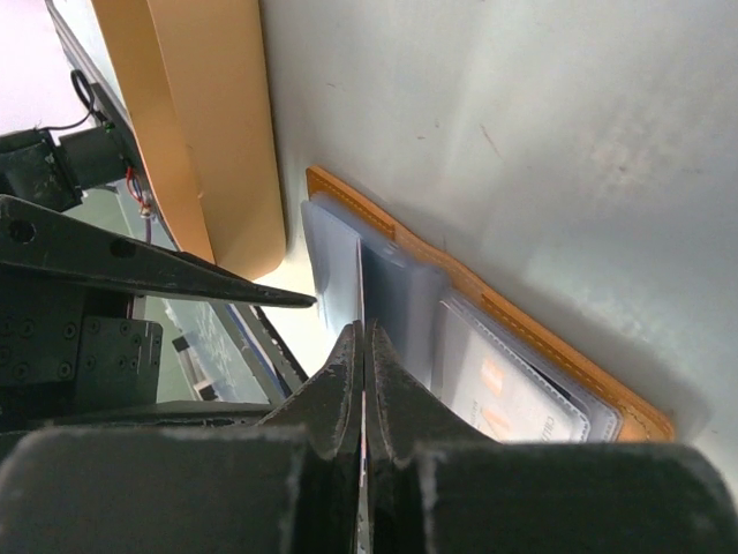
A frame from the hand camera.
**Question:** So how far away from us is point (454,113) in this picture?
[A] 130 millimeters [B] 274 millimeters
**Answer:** A

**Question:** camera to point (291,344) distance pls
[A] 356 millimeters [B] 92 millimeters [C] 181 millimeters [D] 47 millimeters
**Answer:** A

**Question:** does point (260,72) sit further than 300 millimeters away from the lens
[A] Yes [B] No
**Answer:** B

